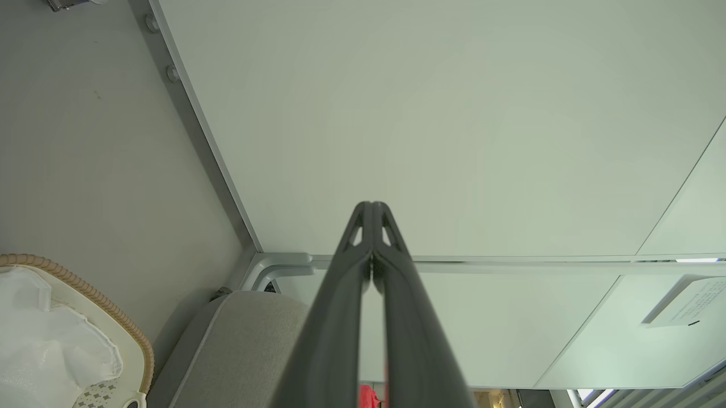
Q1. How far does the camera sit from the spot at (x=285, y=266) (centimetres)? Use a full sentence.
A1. The spot at (x=285, y=266) has a depth from the camera of 89.7 cm.

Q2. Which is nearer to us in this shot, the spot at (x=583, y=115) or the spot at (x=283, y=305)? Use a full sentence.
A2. Depth-wise, of the spot at (x=583, y=115) and the spot at (x=283, y=305), the nearer is the spot at (x=583, y=115).

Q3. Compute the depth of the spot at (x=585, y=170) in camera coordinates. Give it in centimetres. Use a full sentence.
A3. The spot at (x=585, y=170) appears at a camera distance of 56.8 cm.

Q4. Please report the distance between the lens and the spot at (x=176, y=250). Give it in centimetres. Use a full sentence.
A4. The spot at (x=176, y=250) has a depth from the camera of 60.6 cm.

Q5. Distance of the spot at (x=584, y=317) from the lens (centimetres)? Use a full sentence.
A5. The depth of the spot at (x=584, y=317) is 90.4 cm.

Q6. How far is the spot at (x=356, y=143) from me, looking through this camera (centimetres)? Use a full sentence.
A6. The range from the camera to the spot at (x=356, y=143) is 61.4 cm.

